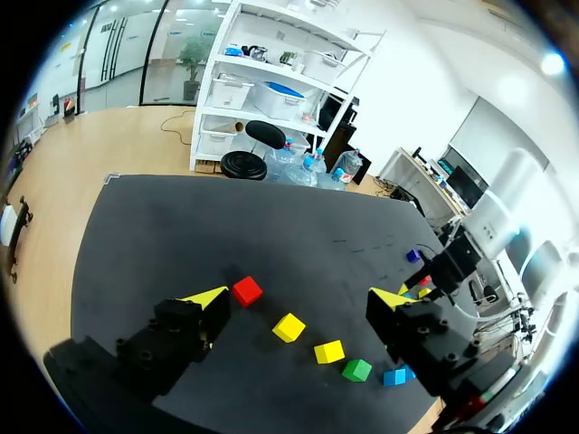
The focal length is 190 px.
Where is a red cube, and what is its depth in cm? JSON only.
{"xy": [246, 291], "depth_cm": 24.0}
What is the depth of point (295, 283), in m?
0.313
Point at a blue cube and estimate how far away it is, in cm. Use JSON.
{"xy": [412, 257], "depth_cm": 48.7}
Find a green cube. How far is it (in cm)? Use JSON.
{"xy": [356, 371], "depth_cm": 20.8}
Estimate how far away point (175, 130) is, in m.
1.741
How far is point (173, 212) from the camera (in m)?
0.296
